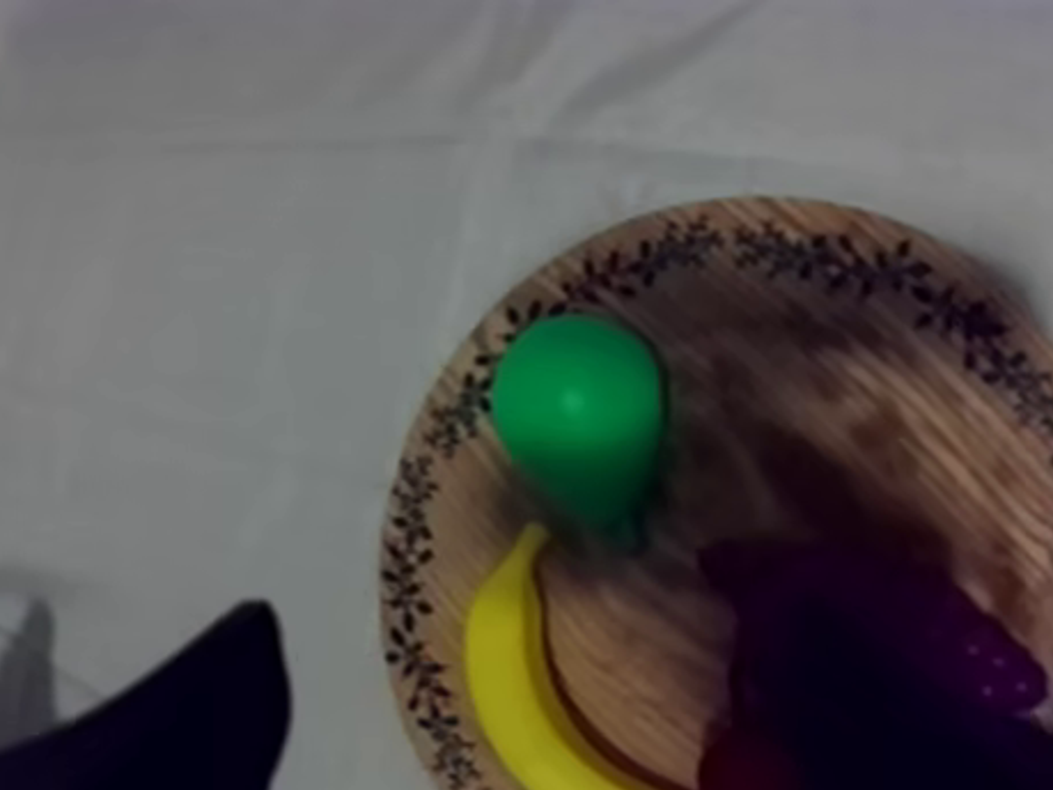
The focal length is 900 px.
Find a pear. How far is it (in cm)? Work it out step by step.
Location: (576, 414)
Edge pixels: (488, 407), (662, 442)
Size in pixels = sqrt((662 - 488)^2 + (442 - 407)^2) = 177 px
Physical size: about 6.2 cm
Depth = focal length * physical size / size in pixels = 900 * 6.2 / 177 = 31.5 cm
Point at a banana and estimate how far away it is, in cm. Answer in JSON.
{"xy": [551, 733], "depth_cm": 32.7}
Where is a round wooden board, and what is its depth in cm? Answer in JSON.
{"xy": [829, 426], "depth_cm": 33.0}
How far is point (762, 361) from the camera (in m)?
0.339
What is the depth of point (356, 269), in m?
0.410
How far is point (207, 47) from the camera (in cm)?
46.5
